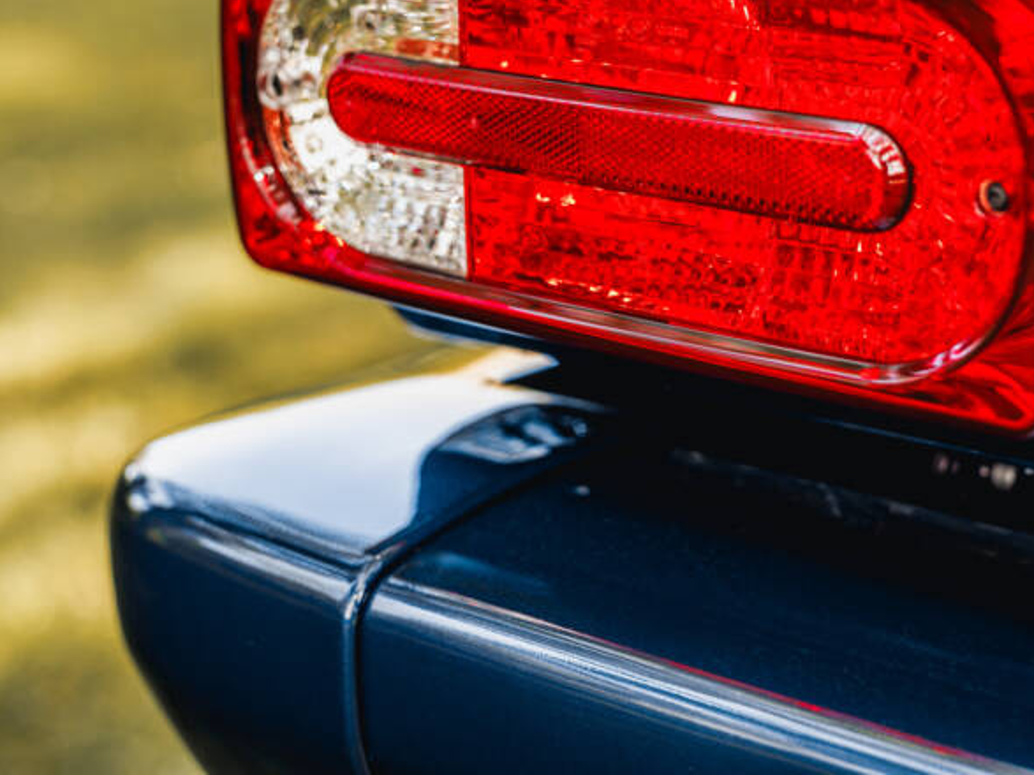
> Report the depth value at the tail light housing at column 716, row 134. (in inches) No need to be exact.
31 inches
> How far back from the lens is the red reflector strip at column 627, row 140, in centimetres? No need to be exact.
80 centimetres
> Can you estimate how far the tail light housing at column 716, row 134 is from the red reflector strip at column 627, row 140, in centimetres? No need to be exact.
3 centimetres
